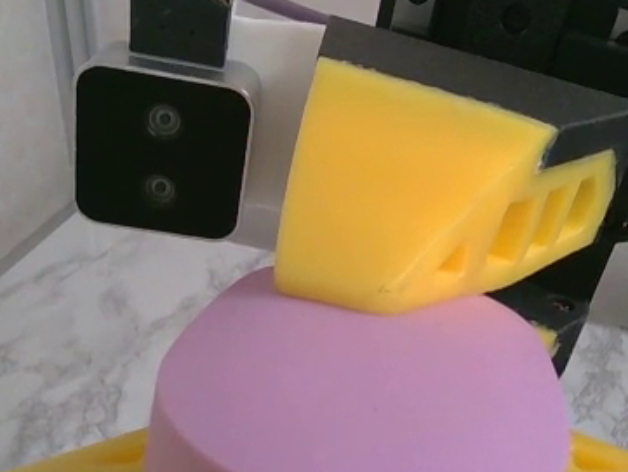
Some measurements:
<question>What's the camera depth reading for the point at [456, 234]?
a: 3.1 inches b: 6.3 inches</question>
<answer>a</answer>
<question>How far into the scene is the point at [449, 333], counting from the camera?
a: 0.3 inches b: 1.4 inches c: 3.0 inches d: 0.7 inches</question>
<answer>c</answer>
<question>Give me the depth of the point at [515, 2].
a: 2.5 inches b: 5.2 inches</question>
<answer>b</answer>
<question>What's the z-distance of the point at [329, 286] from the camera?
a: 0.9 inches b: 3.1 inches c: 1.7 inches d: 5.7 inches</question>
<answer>b</answer>
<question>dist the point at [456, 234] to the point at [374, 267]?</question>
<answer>0.4 inches</answer>
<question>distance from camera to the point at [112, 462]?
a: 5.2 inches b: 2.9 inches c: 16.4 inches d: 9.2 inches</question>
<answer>b</answer>
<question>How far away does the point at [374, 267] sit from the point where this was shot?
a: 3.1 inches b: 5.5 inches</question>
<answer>a</answer>
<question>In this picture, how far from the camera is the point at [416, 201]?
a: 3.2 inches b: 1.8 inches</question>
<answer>a</answer>
